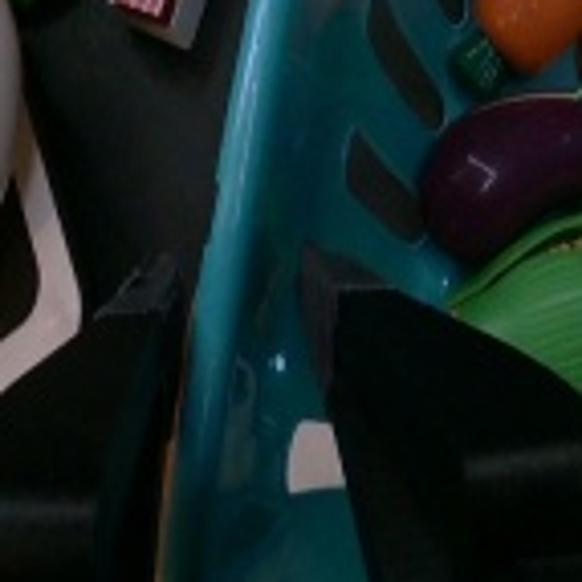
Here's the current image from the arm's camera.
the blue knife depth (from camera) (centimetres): not in view
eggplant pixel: x=502, y=168
